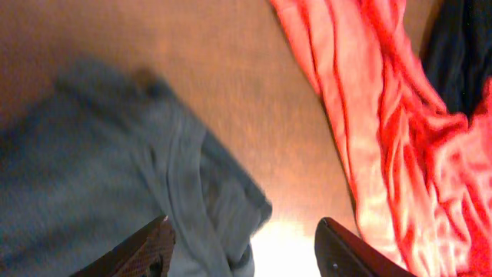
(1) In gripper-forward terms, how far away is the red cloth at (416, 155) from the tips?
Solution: 0.192 m more.
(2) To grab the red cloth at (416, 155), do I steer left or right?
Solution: Going by the photo, right.
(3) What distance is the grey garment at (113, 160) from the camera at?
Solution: 0.196 m or so.
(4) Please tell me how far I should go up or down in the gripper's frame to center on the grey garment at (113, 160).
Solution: It's 0.027 m down in the gripper's frame.
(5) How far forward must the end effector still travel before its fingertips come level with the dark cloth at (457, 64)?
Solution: 0.273 m along the approach axis.
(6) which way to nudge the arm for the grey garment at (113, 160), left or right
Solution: That's left.
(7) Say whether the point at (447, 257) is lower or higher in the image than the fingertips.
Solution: In the image, the point at (447, 257) appears lower than the fingertips.
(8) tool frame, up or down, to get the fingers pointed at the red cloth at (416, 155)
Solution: The gripper should go down.
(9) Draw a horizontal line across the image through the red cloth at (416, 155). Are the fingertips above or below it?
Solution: The fingertips appear below the red cloth at (416, 155) in the image.
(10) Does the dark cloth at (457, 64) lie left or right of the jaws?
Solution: Right for the dark cloth at (457, 64).
